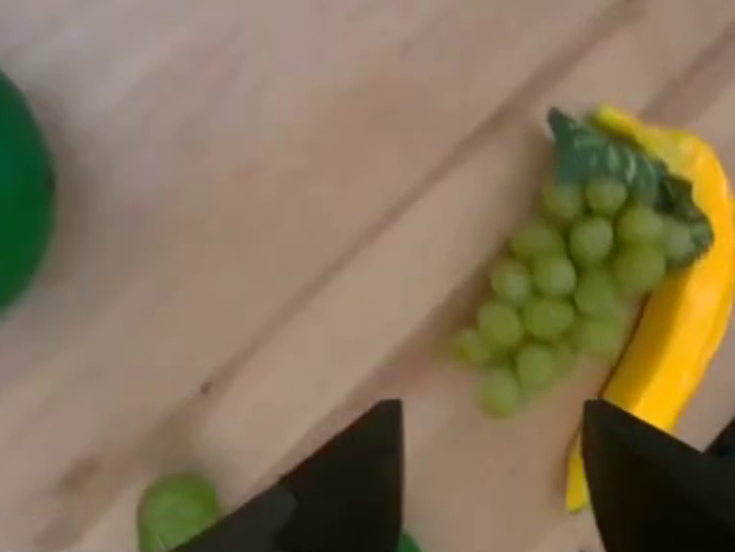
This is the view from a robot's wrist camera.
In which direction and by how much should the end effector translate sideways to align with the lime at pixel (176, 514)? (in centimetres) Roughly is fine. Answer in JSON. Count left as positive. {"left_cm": 10}
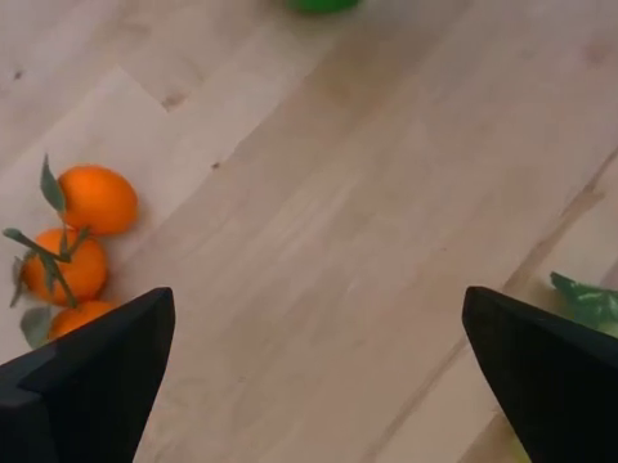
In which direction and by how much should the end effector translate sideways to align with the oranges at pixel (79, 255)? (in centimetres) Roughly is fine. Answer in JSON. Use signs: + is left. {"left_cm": 12}
